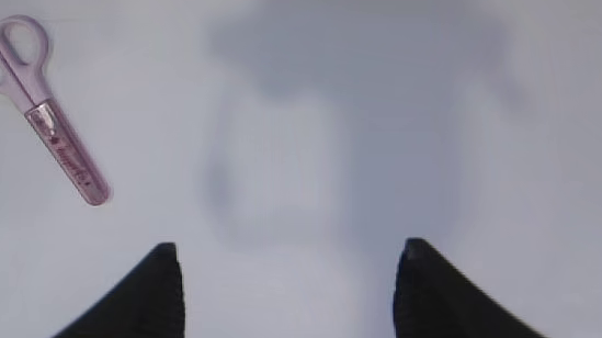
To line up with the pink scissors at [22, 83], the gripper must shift left.
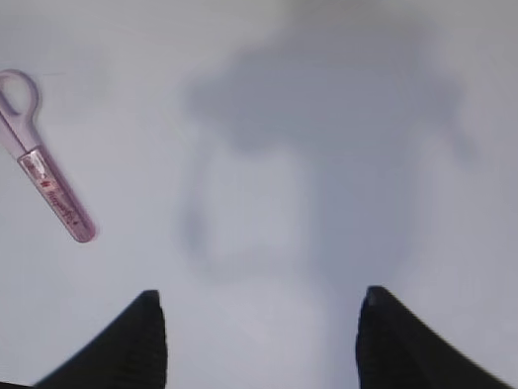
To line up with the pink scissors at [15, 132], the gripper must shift left.
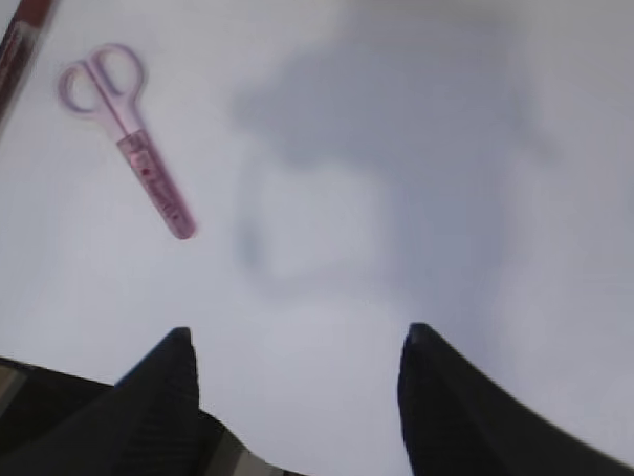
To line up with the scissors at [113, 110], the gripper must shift left.
